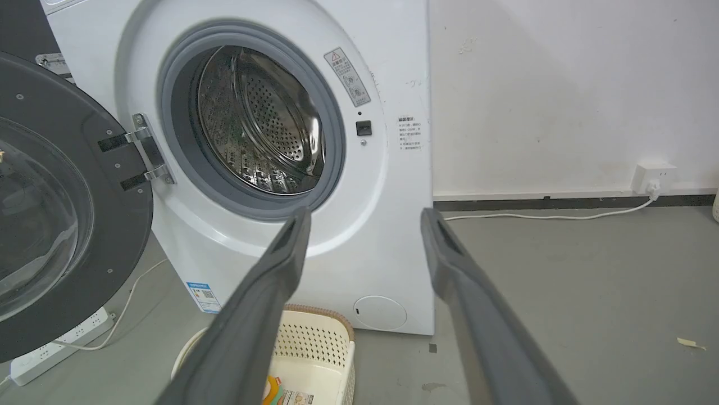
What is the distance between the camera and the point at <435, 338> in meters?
approx. 0.612 m

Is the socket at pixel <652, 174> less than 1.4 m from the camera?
yes

